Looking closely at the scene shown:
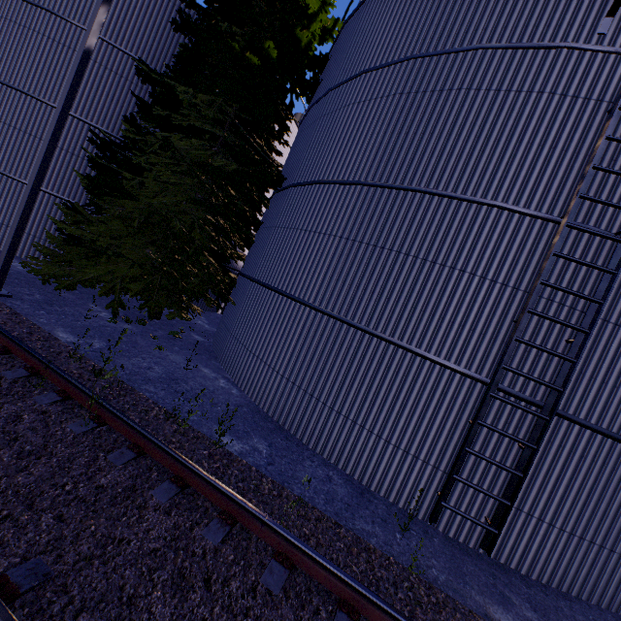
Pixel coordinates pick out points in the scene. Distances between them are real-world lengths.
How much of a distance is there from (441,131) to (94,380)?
8.22 meters

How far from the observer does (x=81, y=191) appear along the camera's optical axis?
12.4 meters

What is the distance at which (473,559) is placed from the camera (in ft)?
17.0

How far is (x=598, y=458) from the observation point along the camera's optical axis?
5242mm

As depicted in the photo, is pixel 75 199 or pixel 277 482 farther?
pixel 75 199

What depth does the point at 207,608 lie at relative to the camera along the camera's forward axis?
2660 millimetres

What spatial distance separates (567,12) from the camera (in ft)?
18.8

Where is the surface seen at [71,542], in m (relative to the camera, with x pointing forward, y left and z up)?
(2.72, 2.10, -2.04)

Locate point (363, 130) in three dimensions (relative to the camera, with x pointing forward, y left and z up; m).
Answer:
(7.66, -1.31, 4.44)

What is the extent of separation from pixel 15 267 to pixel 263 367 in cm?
977

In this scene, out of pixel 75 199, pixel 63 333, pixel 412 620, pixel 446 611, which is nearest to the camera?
pixel 412 620

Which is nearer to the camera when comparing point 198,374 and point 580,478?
point 580,478

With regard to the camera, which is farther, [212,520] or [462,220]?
[462,220]

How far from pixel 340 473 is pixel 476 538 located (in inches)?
101

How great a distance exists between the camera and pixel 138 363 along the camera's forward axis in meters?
7.22

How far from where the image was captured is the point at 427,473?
226 inches

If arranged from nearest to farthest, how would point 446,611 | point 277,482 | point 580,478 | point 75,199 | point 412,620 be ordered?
point 412,620 < point 446,611 < point 277,482 < point 580,478 < point 75,199

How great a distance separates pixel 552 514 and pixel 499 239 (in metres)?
4.86

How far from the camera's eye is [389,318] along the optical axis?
20.7ft

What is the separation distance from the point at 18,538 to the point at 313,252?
663cm

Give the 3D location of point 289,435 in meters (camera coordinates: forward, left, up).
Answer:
(6.83, 0.46, -2.74)

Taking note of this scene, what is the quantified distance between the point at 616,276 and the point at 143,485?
7.35m

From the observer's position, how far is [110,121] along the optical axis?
12352mm
